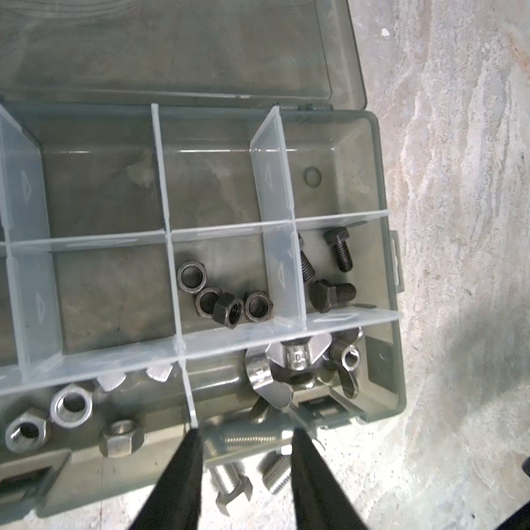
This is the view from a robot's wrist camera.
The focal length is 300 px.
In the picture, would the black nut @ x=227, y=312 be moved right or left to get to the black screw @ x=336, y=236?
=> right
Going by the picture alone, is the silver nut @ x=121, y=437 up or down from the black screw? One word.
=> down
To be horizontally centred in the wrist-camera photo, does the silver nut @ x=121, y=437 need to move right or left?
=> right
